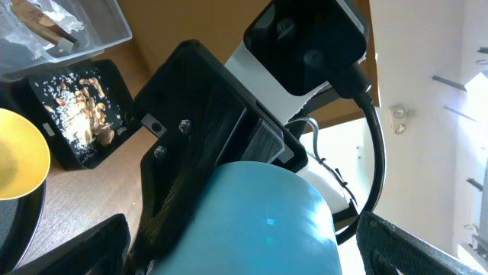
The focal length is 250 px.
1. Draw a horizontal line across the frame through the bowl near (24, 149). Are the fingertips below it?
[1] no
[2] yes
[2]
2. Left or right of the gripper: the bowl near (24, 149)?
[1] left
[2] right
[1]
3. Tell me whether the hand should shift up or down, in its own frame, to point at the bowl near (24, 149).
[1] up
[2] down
[2]
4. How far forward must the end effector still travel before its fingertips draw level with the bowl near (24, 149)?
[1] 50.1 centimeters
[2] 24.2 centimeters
[2]
